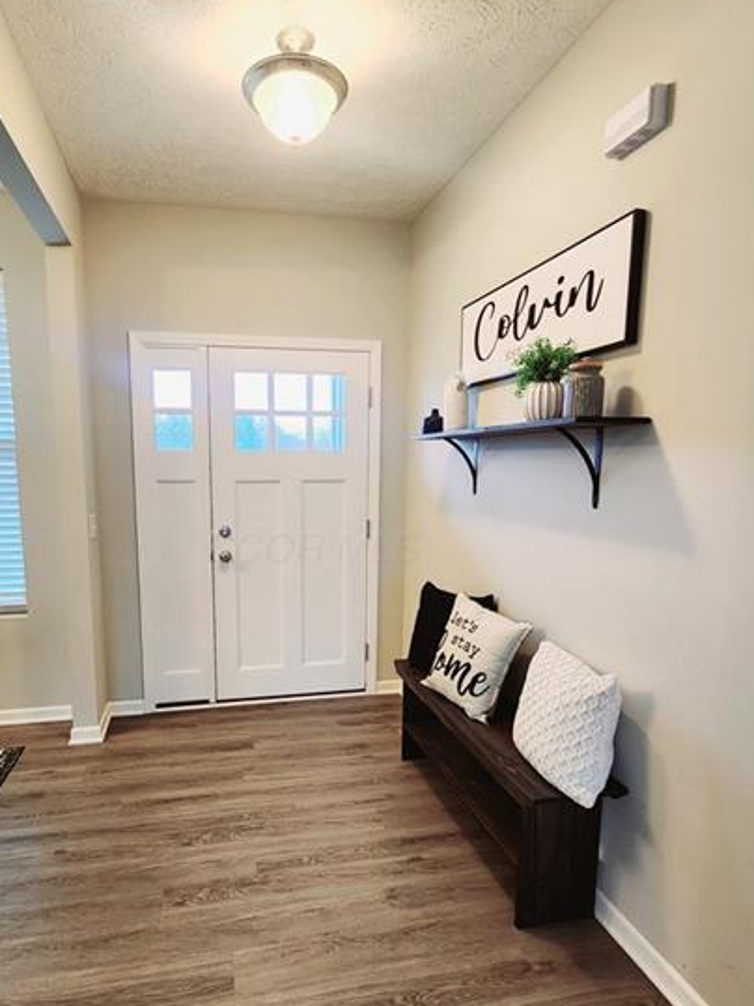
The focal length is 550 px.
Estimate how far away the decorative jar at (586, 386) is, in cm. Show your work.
Endpoints: (583, 359), (583, 419)
True size ~ 17.0 cm
Size in the image = 419 - 359 = 60 px
Depth = focal length * true size / size in the image = 550 * 17.0 / 60 = 155.8 cm
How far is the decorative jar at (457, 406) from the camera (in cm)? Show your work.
Endpoints: (456, 375), (456, 430)
True size ~ 24.0 cm
Size in the image = 430 - 375 = 55 px
Depth = focal length * true size / size in the image = 550 * 24.0 / 55 = 240.0 cm
